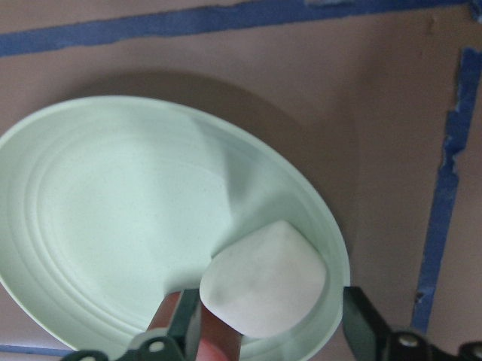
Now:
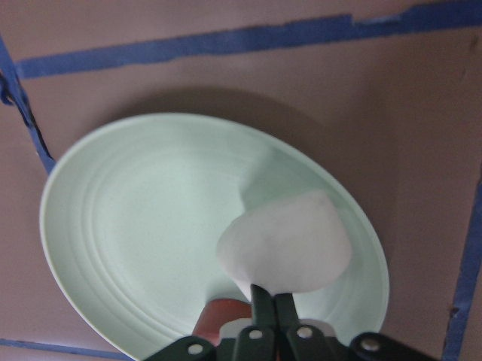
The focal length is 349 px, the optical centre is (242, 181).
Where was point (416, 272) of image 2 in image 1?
[379, 260]
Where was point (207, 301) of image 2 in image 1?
[165, 294]
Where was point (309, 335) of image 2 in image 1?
on the gripper
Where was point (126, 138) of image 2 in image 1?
[67, 123]
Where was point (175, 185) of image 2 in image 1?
[126, 174]
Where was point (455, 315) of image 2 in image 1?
[419, 300]
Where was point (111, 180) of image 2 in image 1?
[55, 169]
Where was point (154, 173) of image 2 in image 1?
[103, 161]
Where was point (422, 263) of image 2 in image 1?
[385, 250]
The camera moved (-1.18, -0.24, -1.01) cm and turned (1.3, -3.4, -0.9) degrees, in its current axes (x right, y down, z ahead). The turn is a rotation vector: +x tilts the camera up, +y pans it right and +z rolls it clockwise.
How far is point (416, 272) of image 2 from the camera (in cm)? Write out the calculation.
Same point in image 1: (379, 260)
Lens distortion: small
Without the rotation = (379, 260) rotated by (-1.3, 3.4, 0.9) degrees = (403, 273)
Shift in x = 403 − 416 = -13 px
Pixels from centre = 403 − 242 = 161 px
Depth = (focal length × move right − pixels from centre × move ahead) / shift = (349 × (-1.18) − 161 × (-1.01)) / (-13) = (-411.82 − (-162.61)) / (-13) = -249.21 / (-13) = 19.2 cm
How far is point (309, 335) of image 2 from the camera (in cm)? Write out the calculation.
Same point in image 1: it moves with the camera, so can't triangulate
Estimated depth ≈ 11.2 cm
